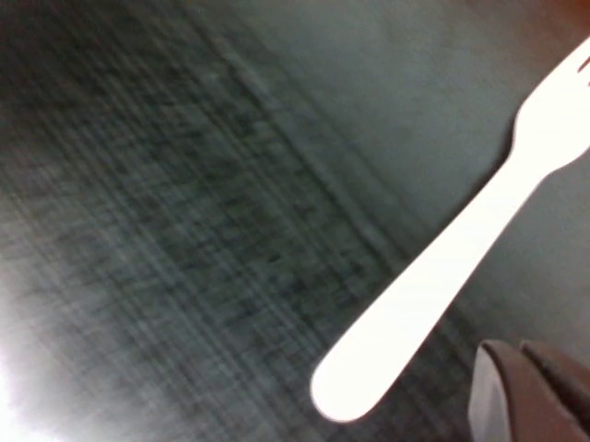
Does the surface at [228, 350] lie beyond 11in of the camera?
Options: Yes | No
No

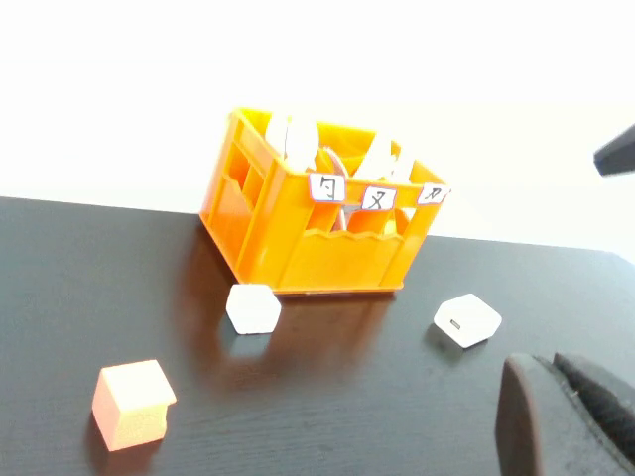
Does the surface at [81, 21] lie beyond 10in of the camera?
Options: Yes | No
Yes

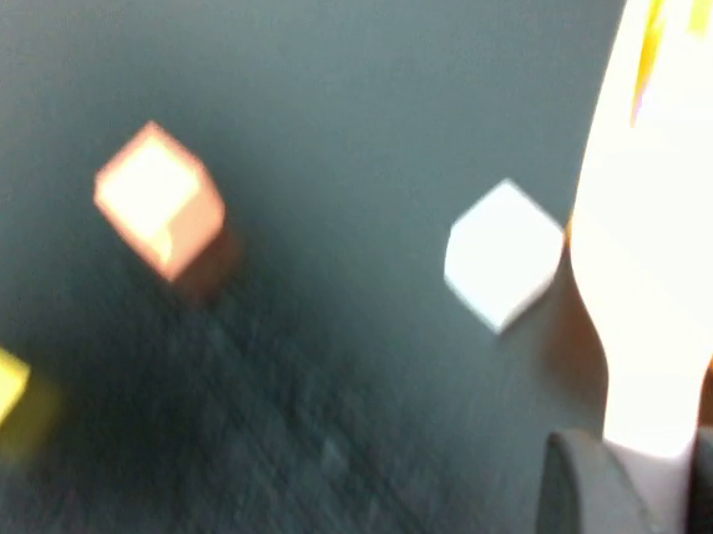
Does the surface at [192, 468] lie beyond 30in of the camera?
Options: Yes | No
No

